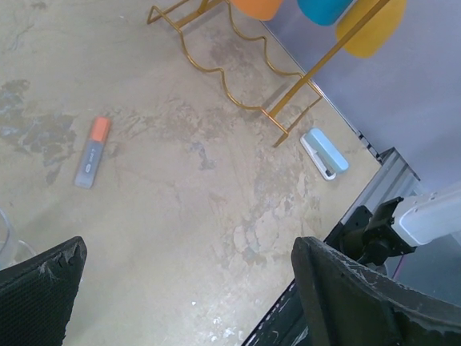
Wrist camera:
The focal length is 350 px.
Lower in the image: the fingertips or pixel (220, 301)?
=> pixel (220, 301)
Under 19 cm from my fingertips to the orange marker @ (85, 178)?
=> nope
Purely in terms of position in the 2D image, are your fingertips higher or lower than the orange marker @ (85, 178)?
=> lower
